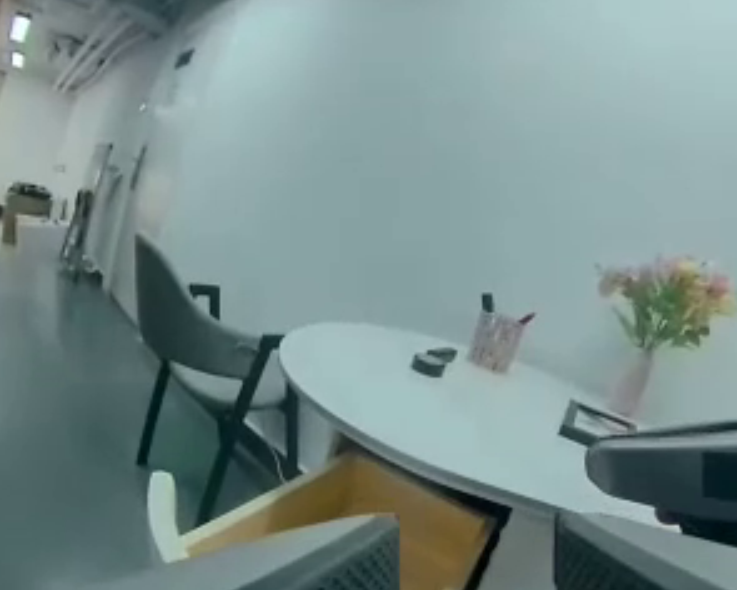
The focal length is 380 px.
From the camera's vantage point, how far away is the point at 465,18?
1092 mm

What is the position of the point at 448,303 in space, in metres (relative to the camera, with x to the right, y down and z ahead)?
(0.210, 0.022, 0.991)

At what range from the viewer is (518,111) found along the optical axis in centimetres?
93.0

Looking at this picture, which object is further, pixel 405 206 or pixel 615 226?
pixel 405 206

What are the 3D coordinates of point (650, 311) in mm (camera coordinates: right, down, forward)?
(499, 21, 550)

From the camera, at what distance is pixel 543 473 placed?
0.308 metres

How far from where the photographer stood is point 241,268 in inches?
64.68

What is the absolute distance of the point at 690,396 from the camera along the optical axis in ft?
1.910

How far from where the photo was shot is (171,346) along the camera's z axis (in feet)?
3.051

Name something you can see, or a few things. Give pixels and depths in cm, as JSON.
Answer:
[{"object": "drawer", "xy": [448, 533], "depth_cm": 42.7}]

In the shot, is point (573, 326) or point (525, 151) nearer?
point (573, 326)

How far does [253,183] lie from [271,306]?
0.572 m

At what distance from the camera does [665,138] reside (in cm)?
67.6

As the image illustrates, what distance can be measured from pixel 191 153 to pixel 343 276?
154.7cm

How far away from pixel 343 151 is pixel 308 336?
95.0cm

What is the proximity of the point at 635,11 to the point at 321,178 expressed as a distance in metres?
1.137

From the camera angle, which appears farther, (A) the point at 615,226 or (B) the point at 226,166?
(B) the point at 226,166

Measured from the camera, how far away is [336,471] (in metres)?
0.483
